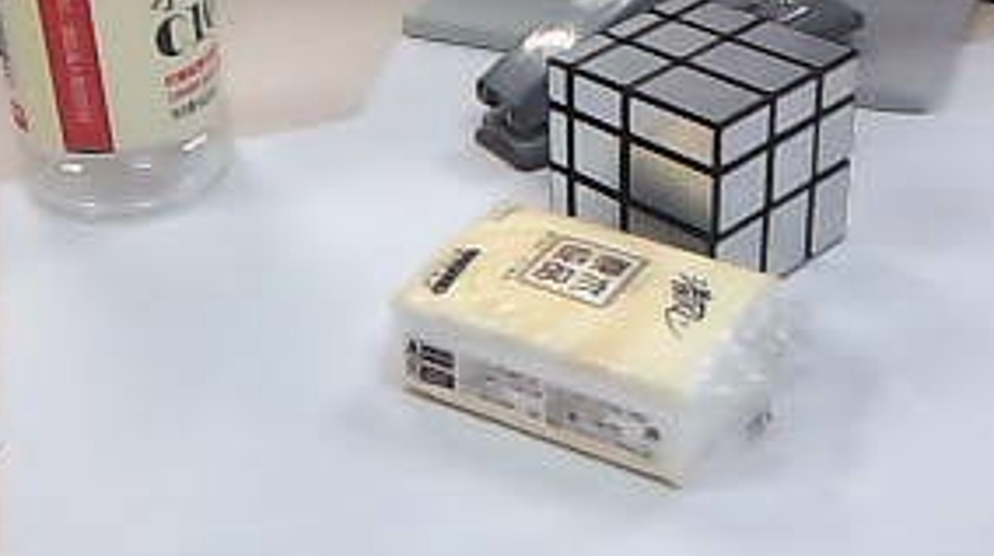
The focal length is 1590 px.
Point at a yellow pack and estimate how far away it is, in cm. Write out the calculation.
Location: (593, 337)
Edges: (414, 280), (769, 398)
Apparent span = √((769 − 414)² + (398 − 280)²) = 374 px
True span ≈ 8.6 cm
Distance from the camera = focal length × true span ÷ apparent span = 1590 × 8.6 ÷ 374 = 36.6 cm
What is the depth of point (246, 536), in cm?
35.0
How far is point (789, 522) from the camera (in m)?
0.343
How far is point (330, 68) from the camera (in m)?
0.551
